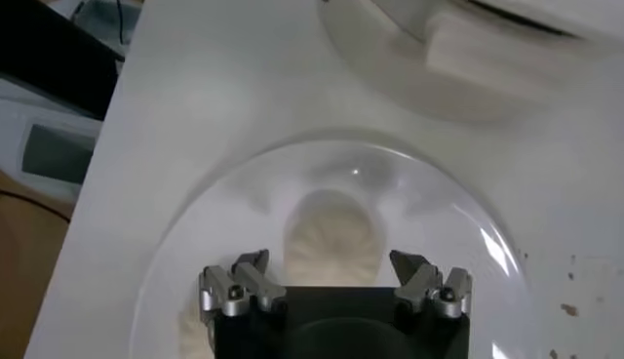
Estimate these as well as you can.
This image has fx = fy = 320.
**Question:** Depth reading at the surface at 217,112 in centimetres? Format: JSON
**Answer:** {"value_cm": 30.2}

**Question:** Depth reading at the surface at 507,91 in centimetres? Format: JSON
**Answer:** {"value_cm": 18.1}

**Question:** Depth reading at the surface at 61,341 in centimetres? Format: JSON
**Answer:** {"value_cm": 25.6}

